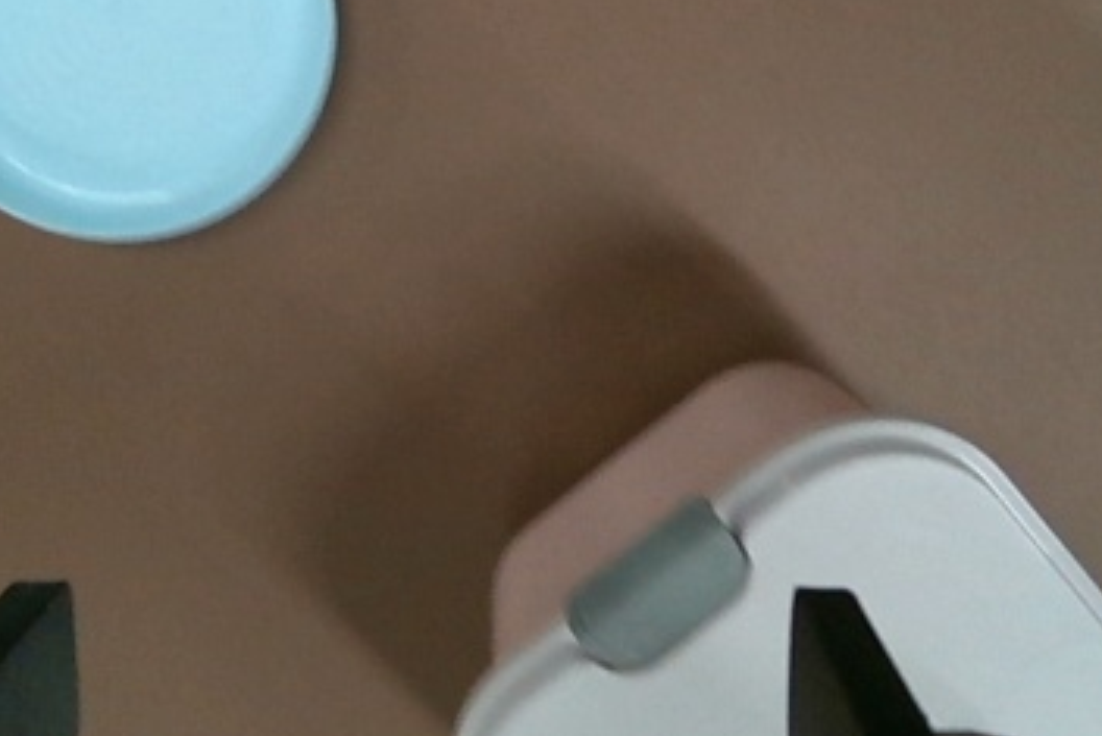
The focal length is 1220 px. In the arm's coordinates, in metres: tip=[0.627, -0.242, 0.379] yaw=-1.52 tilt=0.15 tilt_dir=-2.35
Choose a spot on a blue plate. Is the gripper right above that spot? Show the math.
Blue plate: at (111, 10)
Going straight down, the gripper lands at: (397, 168)
Offset right in the picture ≈ -0.117 m
Offset up in the picture ≈ 0.072 m
Picture right, in the arm's axes = (cos(yaw), sin(yaw)) = (cos(-1.52), sin(-1.52)) = (0.051, -0.999)
Picture up, in the arm's axes = (-sin(yaw), cos(yaw)) = (0.999, 0.051)
Move = offset right * picture right + offset up * picture up = -0.117 * (0.051, -0.999) + 0.072 * (0.999, 0.051) = (0.066, 0.121) m
Goal = tip + move = (0.627, -0.242) + (0.066, 0.121) = (0.693, -0.121) m
Length of the move = sqrt(0.066^2 + 0.121^2) = 0.138 m
Lined up (within 0.02 m)? 0.138 >= 0.02, so no
